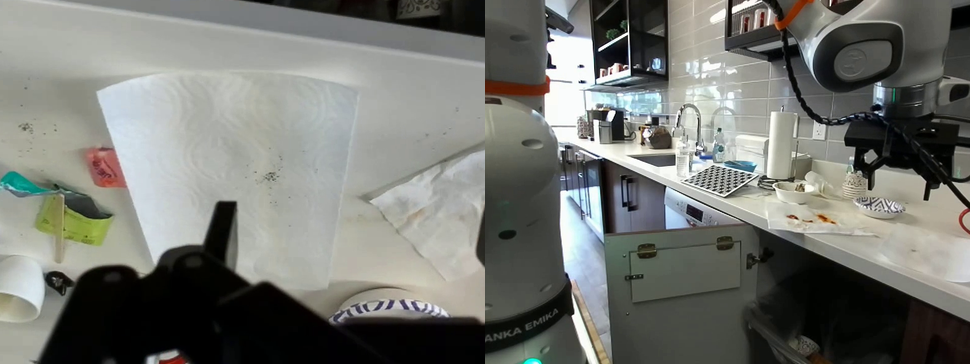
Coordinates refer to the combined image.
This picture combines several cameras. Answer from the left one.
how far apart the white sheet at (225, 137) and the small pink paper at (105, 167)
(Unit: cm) They're about 10.0 cm apart.
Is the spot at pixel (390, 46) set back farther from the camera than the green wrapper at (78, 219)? no
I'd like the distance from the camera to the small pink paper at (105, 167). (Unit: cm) It's roughly 36.3 cm from the lens.
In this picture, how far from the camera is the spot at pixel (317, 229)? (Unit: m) Somewhere near 0.411 m.
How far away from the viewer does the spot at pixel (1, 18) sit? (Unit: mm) I'd say 284 mm.
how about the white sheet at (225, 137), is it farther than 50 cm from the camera no
